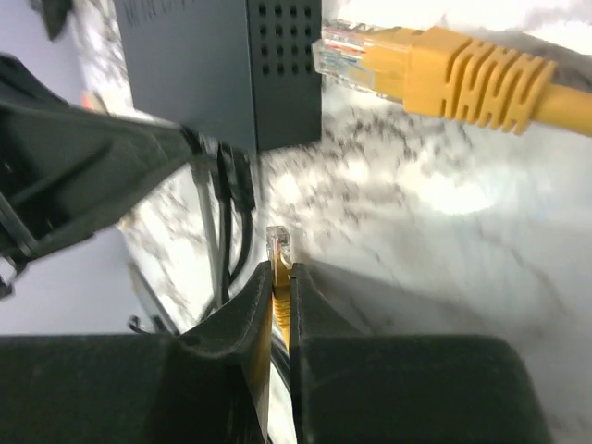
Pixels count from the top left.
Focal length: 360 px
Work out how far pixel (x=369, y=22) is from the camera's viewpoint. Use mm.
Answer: around 93 mm
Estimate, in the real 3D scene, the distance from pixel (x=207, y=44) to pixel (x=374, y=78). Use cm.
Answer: around 6.4 cm
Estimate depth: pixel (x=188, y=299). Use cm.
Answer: around 35.8 cm
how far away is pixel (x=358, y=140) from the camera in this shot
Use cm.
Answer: around 10.8 cm
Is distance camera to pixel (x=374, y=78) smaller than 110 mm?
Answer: yes
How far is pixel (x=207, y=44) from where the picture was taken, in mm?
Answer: around 117 mm
